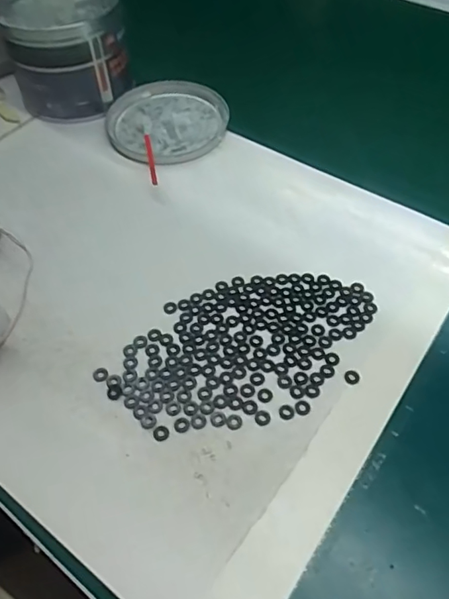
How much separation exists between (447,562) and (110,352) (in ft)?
0.837

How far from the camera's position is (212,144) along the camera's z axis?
0.512 meters

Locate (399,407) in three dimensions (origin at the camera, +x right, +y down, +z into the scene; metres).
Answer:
(0.121, 0.074, 0.347)

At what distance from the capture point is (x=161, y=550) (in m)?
0.300

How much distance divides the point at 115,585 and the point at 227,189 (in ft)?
1.095

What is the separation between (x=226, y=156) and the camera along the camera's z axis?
19.74 inches

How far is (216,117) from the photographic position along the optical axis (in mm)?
540

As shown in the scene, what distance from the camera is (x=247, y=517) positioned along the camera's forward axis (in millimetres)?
308

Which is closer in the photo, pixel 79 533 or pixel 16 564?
pixel 79 533

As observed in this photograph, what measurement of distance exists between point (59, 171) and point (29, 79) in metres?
0.097

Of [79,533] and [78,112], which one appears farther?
[78,112]

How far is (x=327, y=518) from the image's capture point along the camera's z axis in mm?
308

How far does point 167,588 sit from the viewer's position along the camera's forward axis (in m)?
0.288

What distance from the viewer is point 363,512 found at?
310 millimetres

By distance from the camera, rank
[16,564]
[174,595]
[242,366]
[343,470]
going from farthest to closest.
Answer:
[16,564] > [242,366] > [343,470] > [174,595]

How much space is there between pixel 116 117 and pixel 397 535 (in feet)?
1.543

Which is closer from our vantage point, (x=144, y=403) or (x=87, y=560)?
(x=87, y=560)

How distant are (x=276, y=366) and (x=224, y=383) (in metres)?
0.041

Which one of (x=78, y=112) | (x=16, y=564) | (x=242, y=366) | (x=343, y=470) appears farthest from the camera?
(x=78, y=112)

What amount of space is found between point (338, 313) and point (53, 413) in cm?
22.3

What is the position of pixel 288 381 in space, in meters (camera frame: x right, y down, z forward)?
(0.046, 0.059, 0.361)

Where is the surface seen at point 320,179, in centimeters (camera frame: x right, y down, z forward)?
(9.2, -11.4, 47.5)

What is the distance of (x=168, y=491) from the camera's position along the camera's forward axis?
318 mm
